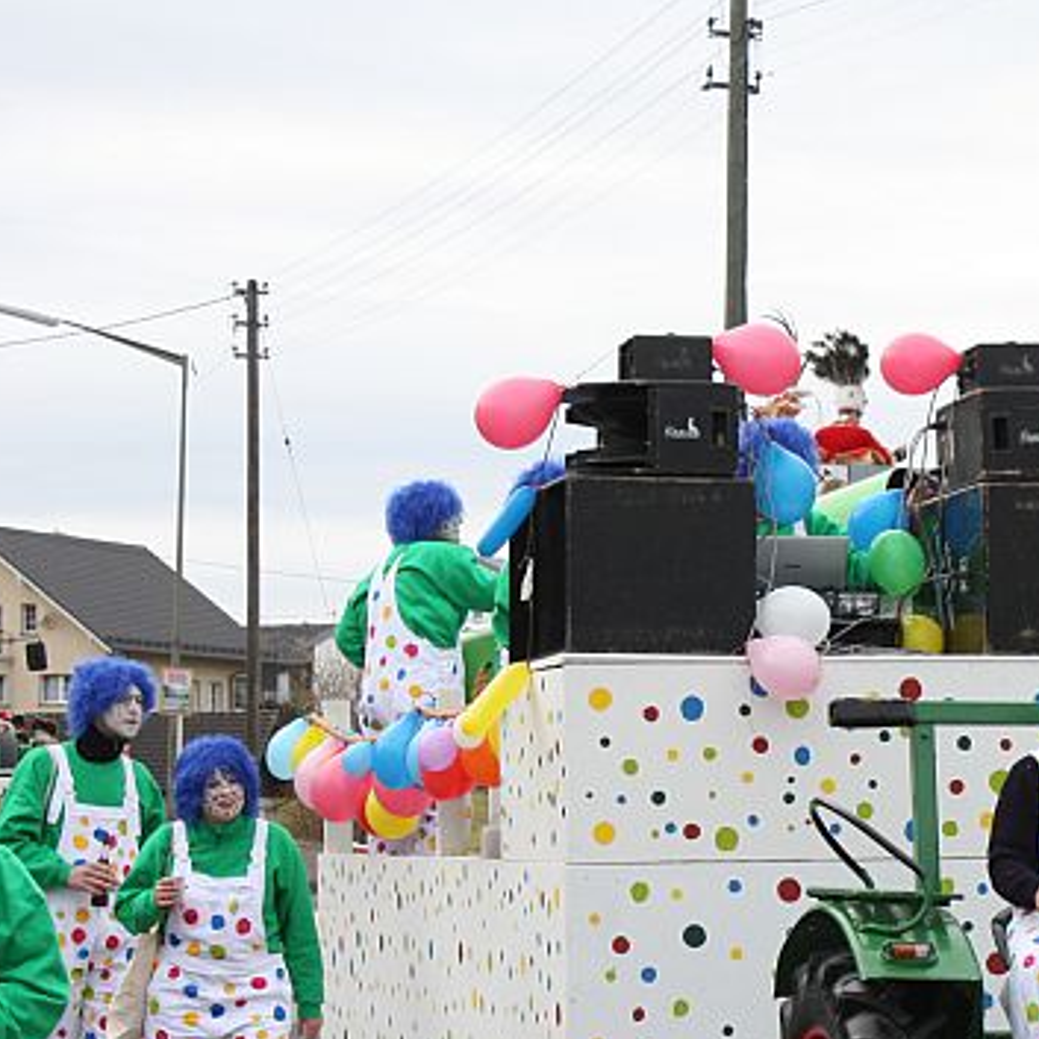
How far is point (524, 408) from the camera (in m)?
11.27
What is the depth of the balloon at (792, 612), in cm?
1065.6
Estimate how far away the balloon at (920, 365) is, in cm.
1164.1
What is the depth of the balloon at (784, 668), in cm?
1028.1
